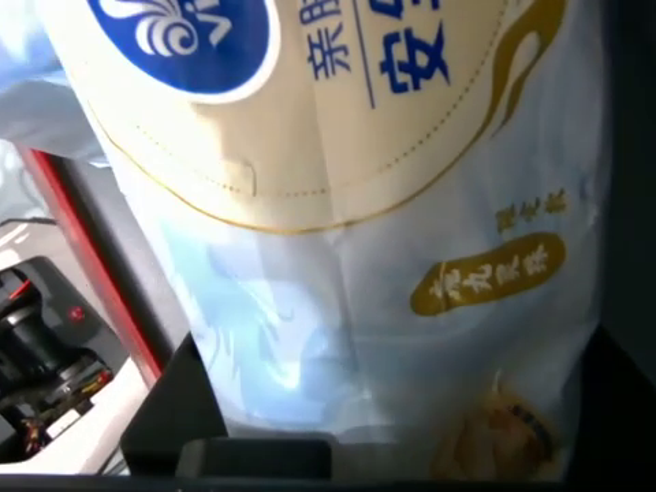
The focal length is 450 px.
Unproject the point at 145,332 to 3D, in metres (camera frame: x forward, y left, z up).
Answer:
(0.214, 0.084, -0.041)

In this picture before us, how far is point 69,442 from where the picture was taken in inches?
35.44

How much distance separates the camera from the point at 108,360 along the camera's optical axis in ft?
2.899

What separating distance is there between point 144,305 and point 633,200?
0.253 metres

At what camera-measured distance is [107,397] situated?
2.994 ft

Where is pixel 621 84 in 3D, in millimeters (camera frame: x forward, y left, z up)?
(224, -151, 83)

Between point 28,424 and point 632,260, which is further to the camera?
point 28,424

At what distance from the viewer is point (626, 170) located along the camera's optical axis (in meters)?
0.230

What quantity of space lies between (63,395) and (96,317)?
7.76 inches

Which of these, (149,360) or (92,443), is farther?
(92,443)

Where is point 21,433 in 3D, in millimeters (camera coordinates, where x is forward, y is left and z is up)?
(990, 651, -400)

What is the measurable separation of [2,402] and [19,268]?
0.791 feet

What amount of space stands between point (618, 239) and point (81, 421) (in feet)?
3.265

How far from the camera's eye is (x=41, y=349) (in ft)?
2.983

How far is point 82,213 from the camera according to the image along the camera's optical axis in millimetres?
213

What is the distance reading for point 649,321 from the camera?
239 millimetres

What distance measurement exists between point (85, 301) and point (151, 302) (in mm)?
775

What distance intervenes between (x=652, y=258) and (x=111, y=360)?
901mm

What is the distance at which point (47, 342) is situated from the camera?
2.976ft

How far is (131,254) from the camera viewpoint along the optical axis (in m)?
0.209
